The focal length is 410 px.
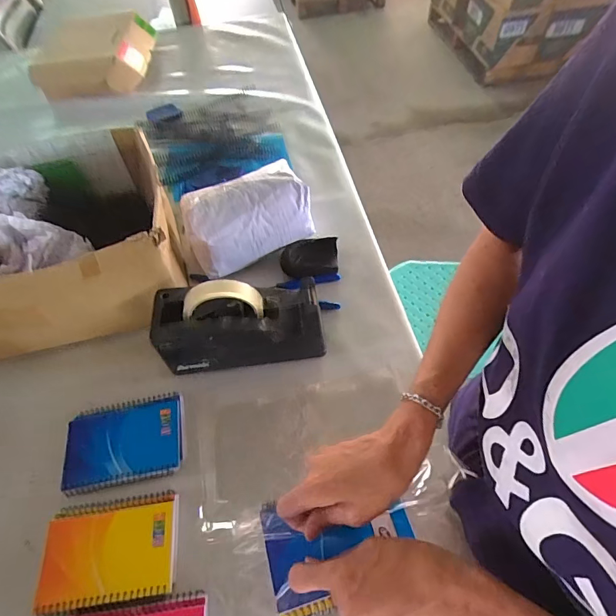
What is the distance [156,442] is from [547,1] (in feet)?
7.256

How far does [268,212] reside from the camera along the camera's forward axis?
563mm

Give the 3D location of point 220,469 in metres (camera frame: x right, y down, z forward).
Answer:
(-0.099, 0.182, 0.459)

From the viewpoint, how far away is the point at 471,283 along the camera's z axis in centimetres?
35.2

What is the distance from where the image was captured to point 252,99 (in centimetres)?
87.0

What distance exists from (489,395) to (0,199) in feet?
1.980

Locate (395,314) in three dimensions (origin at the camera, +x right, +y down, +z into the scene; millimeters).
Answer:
(122, 9, 567)

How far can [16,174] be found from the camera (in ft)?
1.727

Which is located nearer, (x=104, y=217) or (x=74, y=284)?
(x=74, y=284)

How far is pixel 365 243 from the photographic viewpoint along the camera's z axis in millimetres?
643

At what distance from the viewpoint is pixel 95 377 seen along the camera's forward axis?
0.524 meters

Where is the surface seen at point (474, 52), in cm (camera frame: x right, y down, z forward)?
(83.2, -127.9, 202.8)

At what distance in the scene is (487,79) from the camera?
6.445 feet

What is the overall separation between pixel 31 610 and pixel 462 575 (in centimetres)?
40.3

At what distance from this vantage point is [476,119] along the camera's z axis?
1.917 meters

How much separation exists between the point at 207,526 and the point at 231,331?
0.207 meters

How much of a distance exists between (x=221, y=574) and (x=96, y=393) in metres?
0.264

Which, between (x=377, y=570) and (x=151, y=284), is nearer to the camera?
(x=377, y=570)

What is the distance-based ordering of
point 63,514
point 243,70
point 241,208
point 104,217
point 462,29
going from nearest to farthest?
point 63,514, point 241,208, point 104,217, point 243,70, point 462,29

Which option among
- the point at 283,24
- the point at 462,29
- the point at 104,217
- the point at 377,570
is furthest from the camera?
the point at 462,29

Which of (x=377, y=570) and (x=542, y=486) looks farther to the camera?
(x=377, y=570)

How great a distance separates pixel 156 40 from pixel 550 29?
172.5 centimetres

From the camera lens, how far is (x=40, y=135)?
82.2 cm
